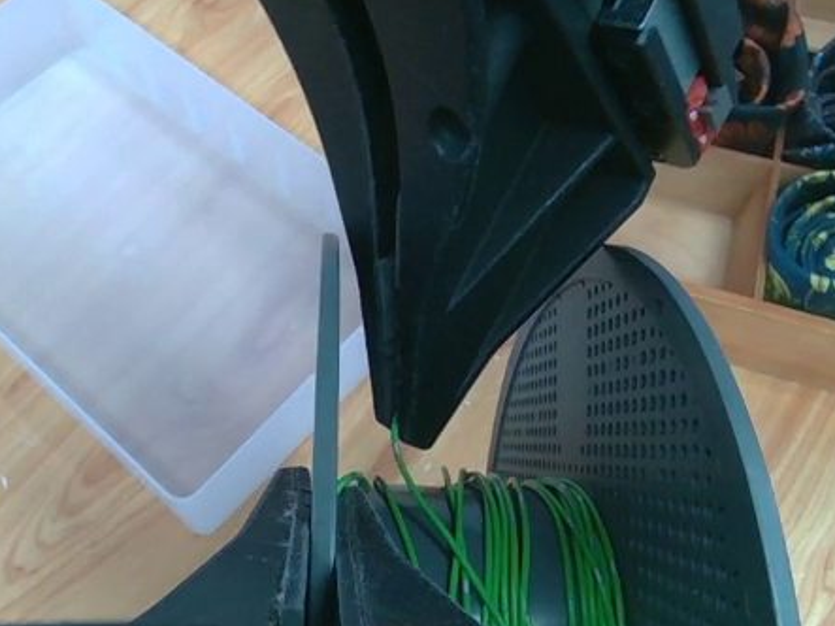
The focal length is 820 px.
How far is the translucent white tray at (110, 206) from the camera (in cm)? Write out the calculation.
Real span ≈ 17.9 cm
Edge pixels: (4, 344), (241, 101)
Span in pixels = √((241 − 4)² + (344 − 101)²) = 339 px
Distance = focal length × real span ÷ span in pixels = 820 × 17.9 ÷ 339 = 43.3 cm
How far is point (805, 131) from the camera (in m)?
0.40
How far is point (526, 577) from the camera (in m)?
0.16
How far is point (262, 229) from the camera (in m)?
0.45
